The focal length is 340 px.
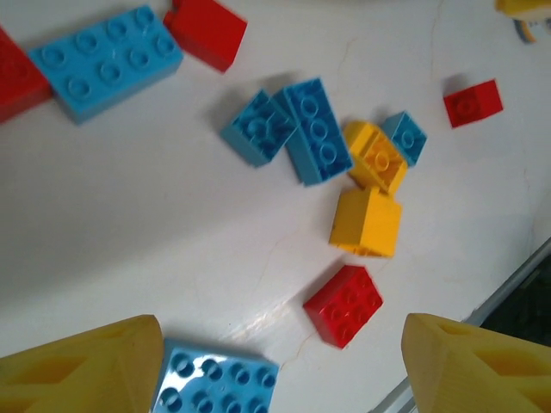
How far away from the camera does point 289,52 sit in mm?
238

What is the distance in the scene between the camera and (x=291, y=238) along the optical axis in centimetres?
22.5

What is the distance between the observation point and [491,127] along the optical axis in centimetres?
36.4

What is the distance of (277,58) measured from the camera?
23.2 cm

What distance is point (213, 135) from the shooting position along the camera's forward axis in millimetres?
204

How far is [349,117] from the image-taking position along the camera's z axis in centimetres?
26.1

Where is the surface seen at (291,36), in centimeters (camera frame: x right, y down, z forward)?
(1.1, -12.1, 24.0)

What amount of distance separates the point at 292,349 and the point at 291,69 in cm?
19.0

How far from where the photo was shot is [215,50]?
0.193m

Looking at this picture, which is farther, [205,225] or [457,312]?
[457,312]

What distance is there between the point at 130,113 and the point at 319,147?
0.113 m

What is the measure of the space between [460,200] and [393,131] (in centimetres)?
12.4

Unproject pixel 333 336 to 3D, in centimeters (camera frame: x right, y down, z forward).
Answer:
(3.6, 8.3, 21.3)

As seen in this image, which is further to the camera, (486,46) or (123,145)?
(486,46)

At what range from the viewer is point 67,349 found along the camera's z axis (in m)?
0.072

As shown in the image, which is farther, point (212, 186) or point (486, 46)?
point (486, 46)

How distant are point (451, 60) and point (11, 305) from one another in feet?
1.309
